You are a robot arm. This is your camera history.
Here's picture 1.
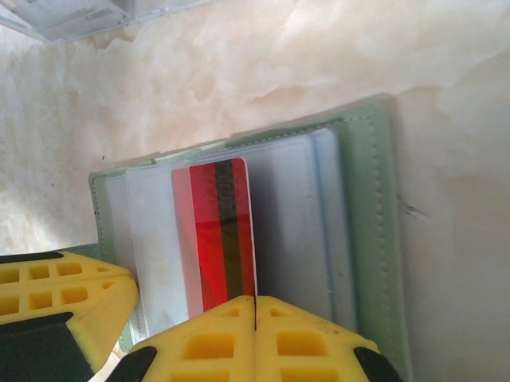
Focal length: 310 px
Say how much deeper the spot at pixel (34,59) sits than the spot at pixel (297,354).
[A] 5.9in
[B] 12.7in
[A] 5.9in
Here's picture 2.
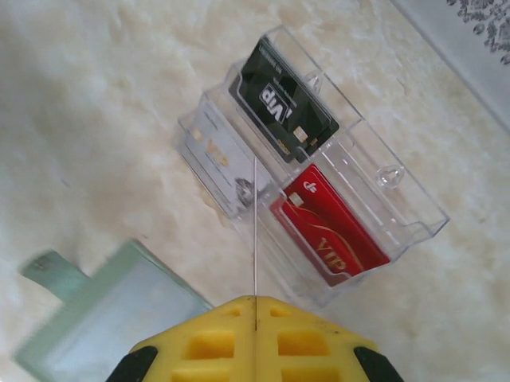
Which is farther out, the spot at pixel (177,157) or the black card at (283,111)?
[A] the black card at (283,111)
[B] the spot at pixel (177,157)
[B] the spot at pixel (177,157)
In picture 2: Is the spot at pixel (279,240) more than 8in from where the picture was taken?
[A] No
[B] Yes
[B] Yes
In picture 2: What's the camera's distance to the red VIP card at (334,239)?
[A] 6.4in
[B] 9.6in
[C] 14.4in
[B] 9.6in
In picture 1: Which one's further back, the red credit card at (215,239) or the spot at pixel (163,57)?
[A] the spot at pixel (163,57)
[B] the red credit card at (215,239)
[A] the spot at pixel (163,57)
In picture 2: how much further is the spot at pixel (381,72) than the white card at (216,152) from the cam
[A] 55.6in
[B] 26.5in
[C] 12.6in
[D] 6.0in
[D] 6.0in
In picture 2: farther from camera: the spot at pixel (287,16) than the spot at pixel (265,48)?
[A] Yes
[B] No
[A] Yes
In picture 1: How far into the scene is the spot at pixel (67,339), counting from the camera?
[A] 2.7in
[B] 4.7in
[B] 4.7in
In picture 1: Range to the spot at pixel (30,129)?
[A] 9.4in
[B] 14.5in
[A] 9.4in
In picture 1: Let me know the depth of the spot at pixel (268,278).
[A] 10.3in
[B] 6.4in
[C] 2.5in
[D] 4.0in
[D] 4.0in
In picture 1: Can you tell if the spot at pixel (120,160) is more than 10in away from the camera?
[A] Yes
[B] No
[B] No
